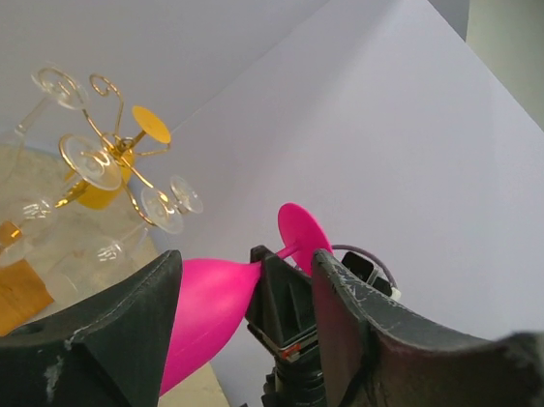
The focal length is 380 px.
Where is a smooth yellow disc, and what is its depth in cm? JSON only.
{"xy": [149, 122], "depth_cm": 58.2}
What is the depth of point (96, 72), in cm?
79.8
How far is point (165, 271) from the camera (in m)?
0.12
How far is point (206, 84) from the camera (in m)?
1.01
